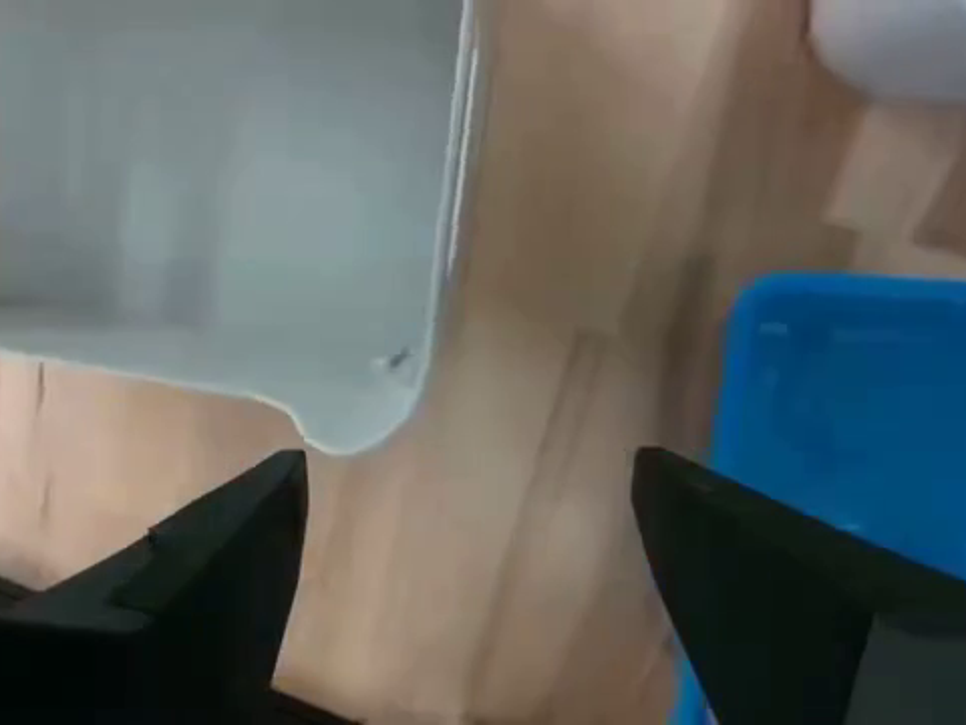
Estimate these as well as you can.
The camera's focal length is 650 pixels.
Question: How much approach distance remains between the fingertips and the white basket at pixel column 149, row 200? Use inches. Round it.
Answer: 6

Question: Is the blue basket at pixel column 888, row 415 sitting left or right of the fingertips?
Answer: right

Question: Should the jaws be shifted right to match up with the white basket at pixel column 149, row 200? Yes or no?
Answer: No

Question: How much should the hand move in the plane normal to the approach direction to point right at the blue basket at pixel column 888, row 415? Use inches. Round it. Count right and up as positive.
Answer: (5, -1)

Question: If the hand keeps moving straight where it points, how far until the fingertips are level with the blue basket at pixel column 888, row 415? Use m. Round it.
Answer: 0.08

